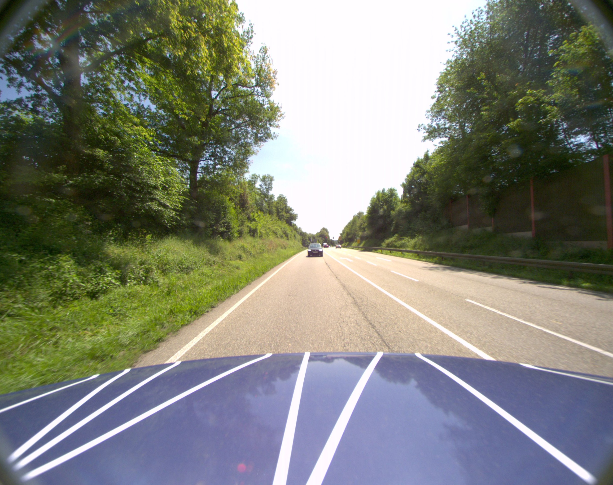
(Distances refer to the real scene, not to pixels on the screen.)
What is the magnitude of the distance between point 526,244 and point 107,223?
790 inches

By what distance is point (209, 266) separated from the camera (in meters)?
10.5

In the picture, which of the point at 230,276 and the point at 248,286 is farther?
the point at 230,276

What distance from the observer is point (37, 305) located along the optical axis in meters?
3.87

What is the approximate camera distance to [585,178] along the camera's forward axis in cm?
939

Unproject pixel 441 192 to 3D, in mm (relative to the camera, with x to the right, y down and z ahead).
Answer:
(13736, -5330, 22046)

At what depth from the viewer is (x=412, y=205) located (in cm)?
3457

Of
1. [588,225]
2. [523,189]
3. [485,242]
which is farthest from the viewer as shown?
[485,242]

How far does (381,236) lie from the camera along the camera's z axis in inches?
1670

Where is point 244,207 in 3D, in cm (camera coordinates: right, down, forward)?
(-821, -483, 2808)

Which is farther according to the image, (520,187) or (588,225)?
(520,187)

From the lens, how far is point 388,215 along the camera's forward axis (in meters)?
41.6

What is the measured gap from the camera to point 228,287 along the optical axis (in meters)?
7.96

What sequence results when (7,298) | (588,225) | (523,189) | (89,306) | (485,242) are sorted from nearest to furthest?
(7,298) → (89,306) → (588,225) → (523,189) → (485,242)

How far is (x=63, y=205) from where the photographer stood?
6.82m

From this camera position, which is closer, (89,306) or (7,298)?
(7,298)

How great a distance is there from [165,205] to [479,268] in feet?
50.4

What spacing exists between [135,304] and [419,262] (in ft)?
54.8

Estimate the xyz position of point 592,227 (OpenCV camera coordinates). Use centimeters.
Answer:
(1218, -74, 919)

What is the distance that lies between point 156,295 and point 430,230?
27.8 meters

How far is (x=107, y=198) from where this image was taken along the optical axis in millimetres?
8328

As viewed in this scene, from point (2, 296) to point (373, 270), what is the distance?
40.3ft

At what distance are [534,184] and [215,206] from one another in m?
20.8
